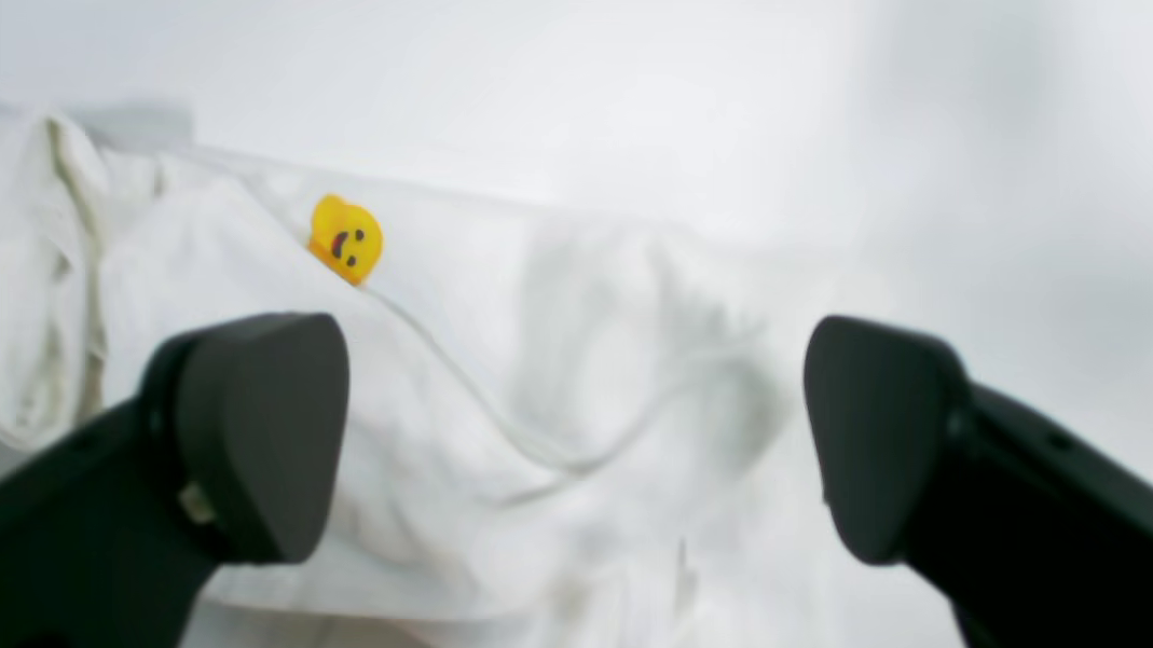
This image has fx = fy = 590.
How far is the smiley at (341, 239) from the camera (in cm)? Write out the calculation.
True size ~ 2.7 cm
Edge pixels: (324, 264), (364, 209)
Size in the image = sqrt((364 - 324)**2 + (264 - 209)**2) = 68 px
Distance = focal length * true size / size in the image = 590 * 2.7 / 68 = 23.4 cm
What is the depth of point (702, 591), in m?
0.19
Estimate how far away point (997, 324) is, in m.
0.17
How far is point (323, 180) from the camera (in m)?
0.24
